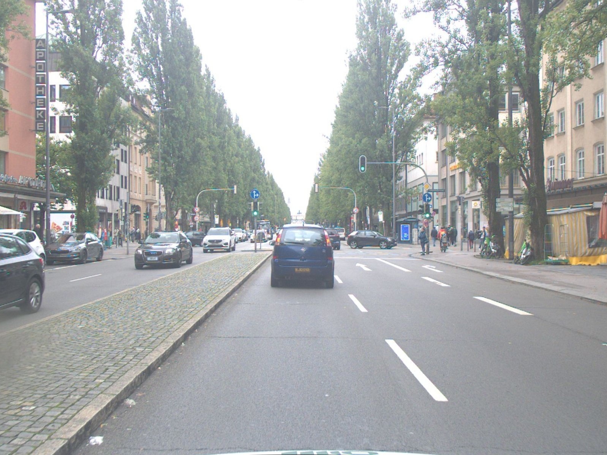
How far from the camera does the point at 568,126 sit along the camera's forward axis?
131 feet

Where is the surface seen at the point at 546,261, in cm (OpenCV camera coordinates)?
(1030, 139, 2612)

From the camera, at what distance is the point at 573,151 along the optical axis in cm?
3931

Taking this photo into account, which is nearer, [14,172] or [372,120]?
[14,172]

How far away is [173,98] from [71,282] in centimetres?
5827

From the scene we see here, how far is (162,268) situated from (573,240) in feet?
56.1

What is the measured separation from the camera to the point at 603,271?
21064 mm

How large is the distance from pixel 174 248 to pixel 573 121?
27850mm

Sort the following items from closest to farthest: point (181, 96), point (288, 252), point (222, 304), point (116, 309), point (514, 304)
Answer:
point (116, 309) → point (222, 304) → point (514, 304) → point (288, 252) → point (181, 96)

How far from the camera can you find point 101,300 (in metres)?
12.0

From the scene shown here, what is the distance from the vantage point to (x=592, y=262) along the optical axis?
2581cm

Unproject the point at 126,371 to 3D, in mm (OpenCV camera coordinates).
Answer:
(-1722, 1331, 5949)

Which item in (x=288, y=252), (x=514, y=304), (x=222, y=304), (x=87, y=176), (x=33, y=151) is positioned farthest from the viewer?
(x=33, y=151)

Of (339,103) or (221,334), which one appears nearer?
(221,334)

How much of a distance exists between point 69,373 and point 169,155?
6999 cm

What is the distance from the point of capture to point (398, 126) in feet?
234

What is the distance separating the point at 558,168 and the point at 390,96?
35.6m

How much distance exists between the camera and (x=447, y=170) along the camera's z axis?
7264 centimetres

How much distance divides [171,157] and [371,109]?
24.9m

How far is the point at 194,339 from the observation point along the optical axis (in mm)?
8306

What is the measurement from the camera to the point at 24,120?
45.4 meters

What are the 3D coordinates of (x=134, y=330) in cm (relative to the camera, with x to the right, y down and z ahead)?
(-228, 131, 821)

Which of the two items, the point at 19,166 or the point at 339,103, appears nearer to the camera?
the point at 19,166
